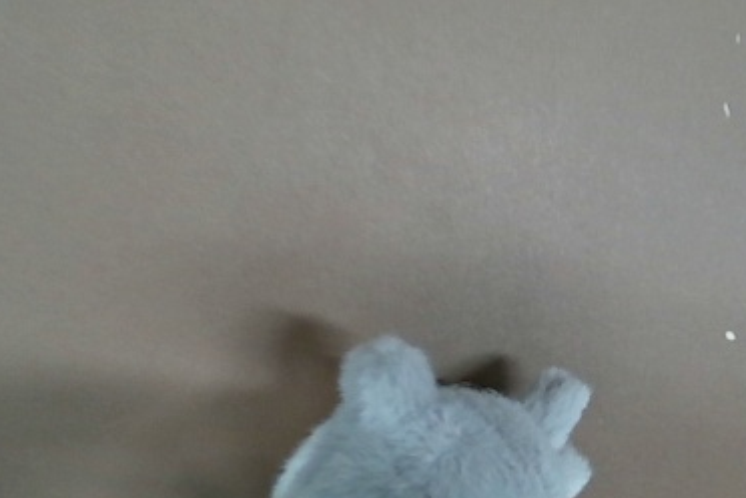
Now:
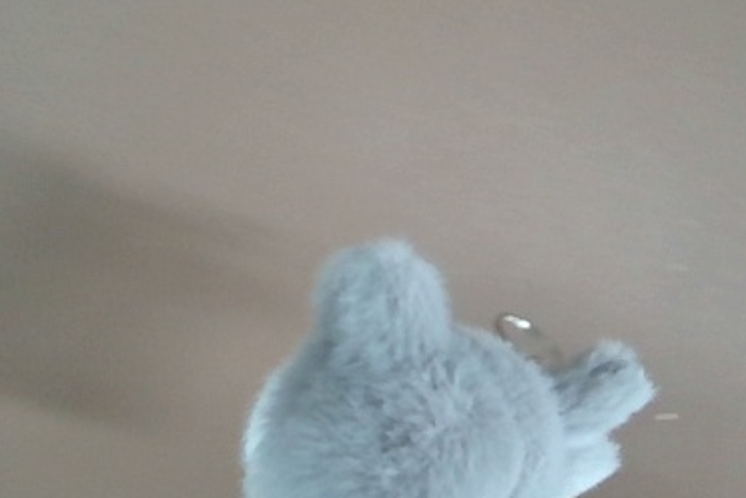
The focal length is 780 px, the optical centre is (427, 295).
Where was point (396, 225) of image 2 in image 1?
[300, 62]
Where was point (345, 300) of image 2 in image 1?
moved
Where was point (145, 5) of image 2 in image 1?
out of view
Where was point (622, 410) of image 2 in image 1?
moved
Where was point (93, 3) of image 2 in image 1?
out of view
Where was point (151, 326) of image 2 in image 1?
out of view
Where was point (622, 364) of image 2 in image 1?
moved
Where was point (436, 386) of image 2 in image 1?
moved
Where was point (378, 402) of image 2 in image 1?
moved
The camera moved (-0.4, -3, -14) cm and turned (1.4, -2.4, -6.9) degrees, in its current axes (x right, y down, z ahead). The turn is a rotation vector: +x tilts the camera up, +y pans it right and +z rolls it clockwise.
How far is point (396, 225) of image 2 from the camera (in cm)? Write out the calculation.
In image 1: (300, 62)
Lens distortion: small
Without the rotation = (300, 62) rotated by (-1.4, 2.4, 6.9) degrees = (361, 72)
Shift in y = 72 - 225 = -153 px
Pixels from centre = 72 - 295 = -223 px
Depth = (focal length * move down - pixels from centre * move ahead) / shift = (780 * (-3) - (-223) * (-14)) / (-153) = (-2340 - 3122) / (-153) = -5462 / (-153) = 35.7 cm
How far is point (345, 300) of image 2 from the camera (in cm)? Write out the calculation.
In image 1: it moved, so can't triangulate
Estimated depth: about 14.0 cm
